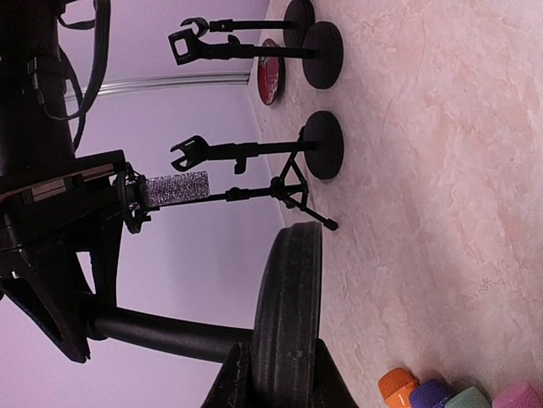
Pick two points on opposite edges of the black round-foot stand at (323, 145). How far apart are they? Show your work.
Real span ≈ 10.7 cm
Edge pixels: (321, 111), (326, 179)
Span in the image = √((326 − 321)² + (179 − 111)²) = 68 px
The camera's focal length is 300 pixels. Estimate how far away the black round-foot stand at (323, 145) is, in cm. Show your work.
Depth = focal length × real span / span in the image = 300 × 10.7 / 68 = 47.2 cm
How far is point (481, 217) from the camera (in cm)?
22.0
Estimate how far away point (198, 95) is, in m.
0.880
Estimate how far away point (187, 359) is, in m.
0.578
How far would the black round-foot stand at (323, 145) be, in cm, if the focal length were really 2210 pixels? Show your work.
Depth = focal length × real span / span in the image = 2210 × 10.7 / 68 = 347.8 cm
